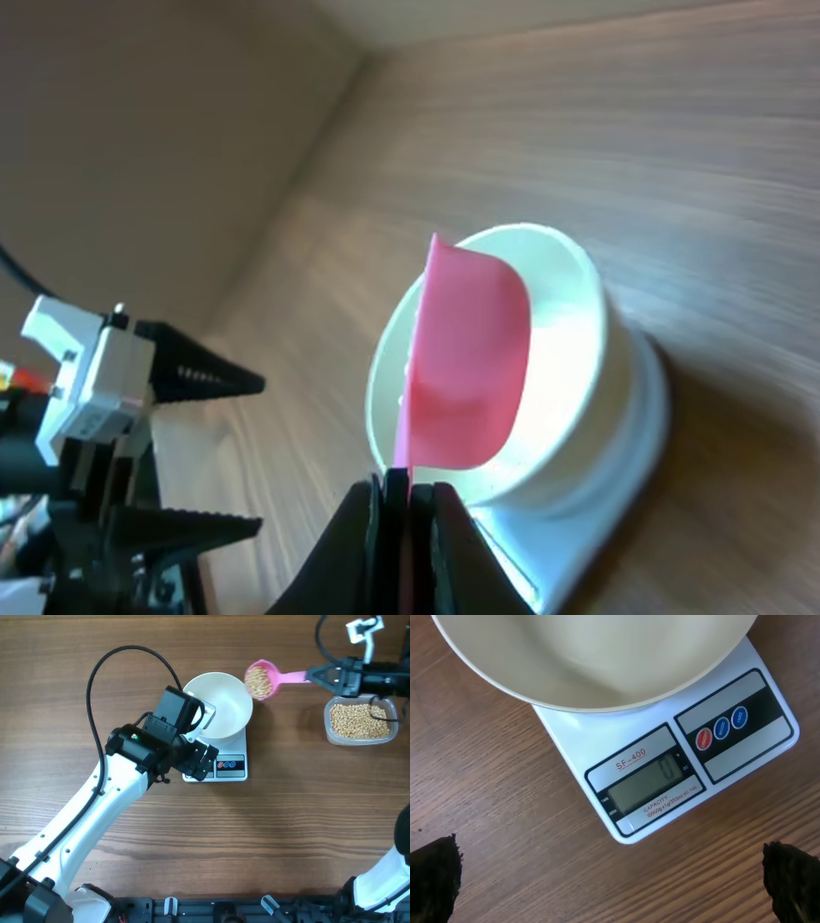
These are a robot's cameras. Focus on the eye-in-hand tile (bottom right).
how to center the jaws on the bowl at [598, 619]? left or right, up or down, how much
1. left 1 inch, up 2 inches
2. left 1 inch, down 2 inches
Answer: 1. left 1 inch, up 2 inches
What is the forward (approach-axis) distance from the jaw tips to the scale at [740, 719]?
Answer: 6 inches
What is the depth value of the bowl at [598, 619]?
1. 13 inches
2. 4 inches
3. 5 inches
4. 8 inches
Answer: 4. 8 inches
How far across, left or right, is the scale at [740, 719] from the jaws?
1. left 3 inches
2. right 3 inches
Answer: 2. right 3 inches
